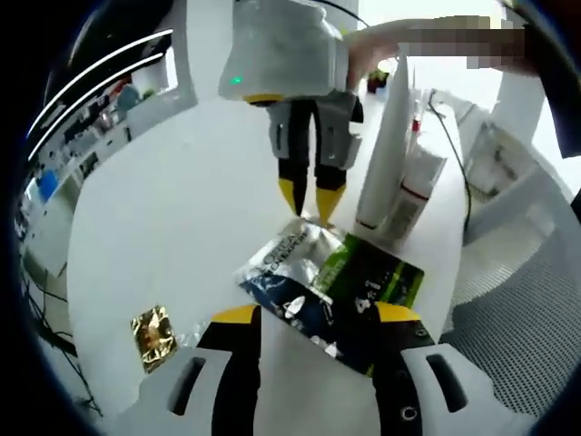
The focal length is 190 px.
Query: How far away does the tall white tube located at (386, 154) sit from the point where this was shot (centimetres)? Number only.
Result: 12.1
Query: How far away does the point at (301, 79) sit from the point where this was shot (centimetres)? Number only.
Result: 8.0
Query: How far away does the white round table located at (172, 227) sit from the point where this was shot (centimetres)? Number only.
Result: 21.6
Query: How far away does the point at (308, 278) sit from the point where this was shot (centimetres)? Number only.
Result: 17.5
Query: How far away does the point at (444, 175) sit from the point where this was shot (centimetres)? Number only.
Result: 30.6
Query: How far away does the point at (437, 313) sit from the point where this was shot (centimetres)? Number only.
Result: 14.6
